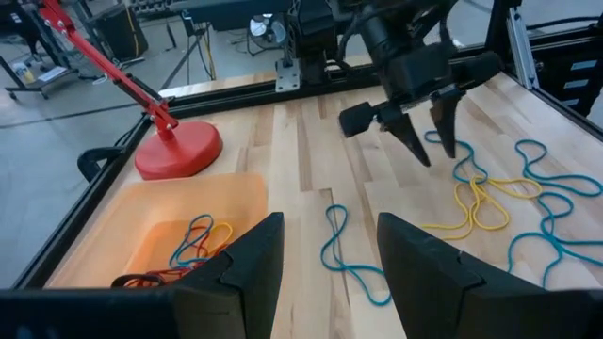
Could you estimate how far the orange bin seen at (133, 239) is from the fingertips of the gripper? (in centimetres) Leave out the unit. 37.7
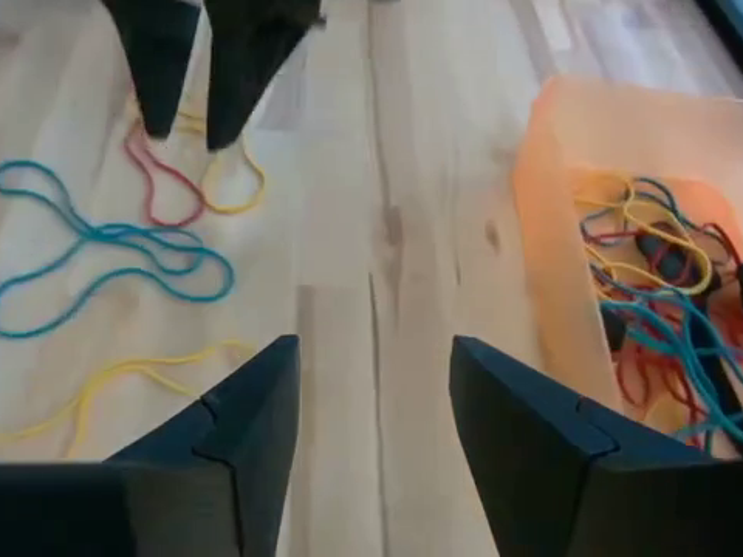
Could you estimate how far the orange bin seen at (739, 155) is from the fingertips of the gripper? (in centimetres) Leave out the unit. 38.9
